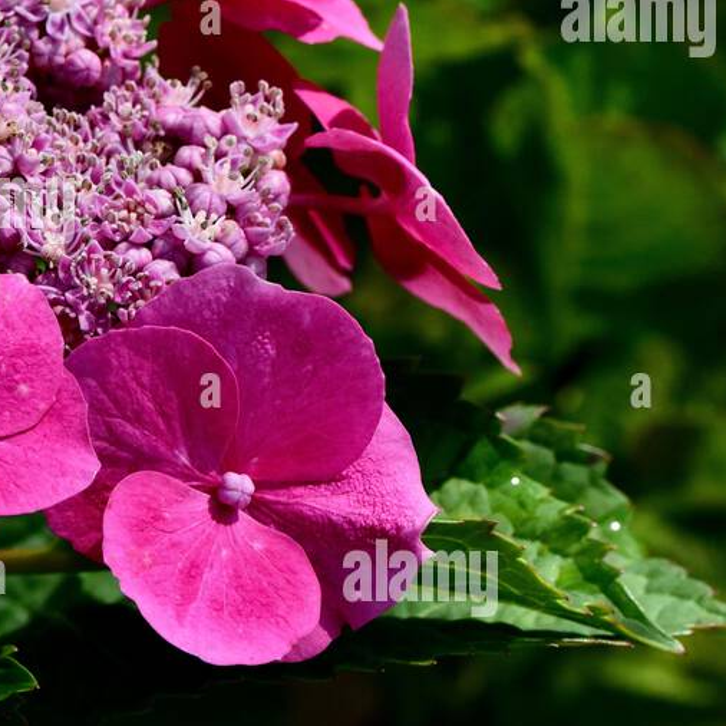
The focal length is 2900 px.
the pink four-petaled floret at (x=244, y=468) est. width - 3.8 cm
